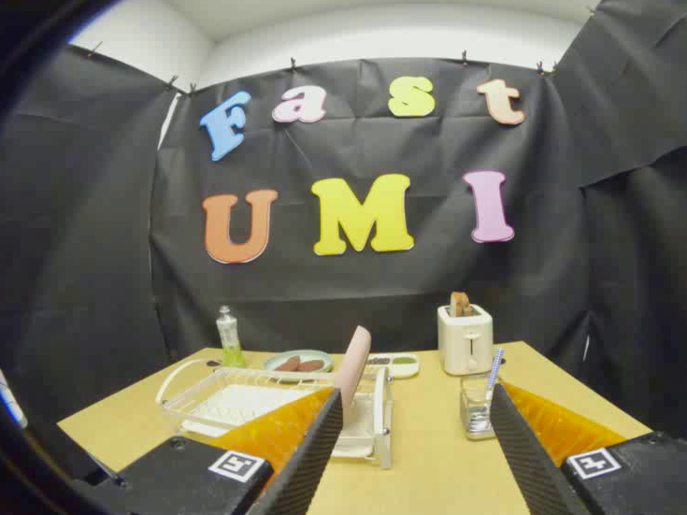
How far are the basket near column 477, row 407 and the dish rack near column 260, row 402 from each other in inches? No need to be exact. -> 18
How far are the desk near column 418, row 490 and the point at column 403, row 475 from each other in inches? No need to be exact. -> 2
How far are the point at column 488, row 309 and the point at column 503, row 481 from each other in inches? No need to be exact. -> 32
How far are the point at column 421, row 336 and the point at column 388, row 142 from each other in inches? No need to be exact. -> 33
